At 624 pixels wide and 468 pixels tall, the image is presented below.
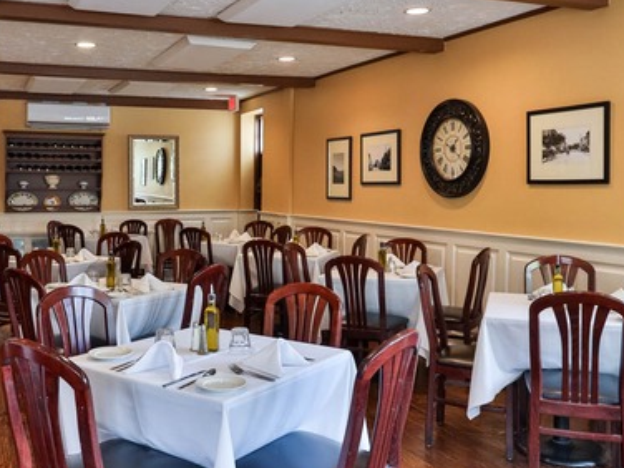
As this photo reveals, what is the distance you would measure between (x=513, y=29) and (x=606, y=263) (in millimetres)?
1900

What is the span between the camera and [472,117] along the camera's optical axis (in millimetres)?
5783

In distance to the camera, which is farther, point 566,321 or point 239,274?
point 239,274

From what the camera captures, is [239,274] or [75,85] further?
[75,85]

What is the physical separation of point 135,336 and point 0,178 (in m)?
5.80

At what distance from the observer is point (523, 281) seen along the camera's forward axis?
5.35 m

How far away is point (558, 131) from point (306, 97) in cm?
391

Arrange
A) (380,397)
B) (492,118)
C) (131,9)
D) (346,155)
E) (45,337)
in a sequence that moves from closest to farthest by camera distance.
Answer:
(380,397) < (45,337) < (131,9) < (492,118) < (346,155)

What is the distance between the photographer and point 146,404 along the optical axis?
2297 mm

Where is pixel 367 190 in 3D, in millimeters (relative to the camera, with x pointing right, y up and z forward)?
(557, 462, 7244)

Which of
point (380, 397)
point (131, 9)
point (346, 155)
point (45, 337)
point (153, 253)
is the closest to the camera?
point (380, 397)

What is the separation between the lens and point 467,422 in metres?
4.30

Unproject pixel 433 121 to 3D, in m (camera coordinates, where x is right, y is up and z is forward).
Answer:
(1.06, 1.00, 6.21)

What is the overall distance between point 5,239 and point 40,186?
338 centimetres

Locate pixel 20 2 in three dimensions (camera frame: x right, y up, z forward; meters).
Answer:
(-2.04, 1.62, 4.60)

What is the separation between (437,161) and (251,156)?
4.62m

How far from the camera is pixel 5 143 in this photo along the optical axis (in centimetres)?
891

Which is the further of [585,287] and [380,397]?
[585,287]

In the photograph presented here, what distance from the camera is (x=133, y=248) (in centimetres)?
625

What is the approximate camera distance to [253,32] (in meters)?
5.36

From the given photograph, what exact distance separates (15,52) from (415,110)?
3.82 meters

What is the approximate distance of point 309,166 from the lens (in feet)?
27.5

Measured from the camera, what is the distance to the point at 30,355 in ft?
6.41
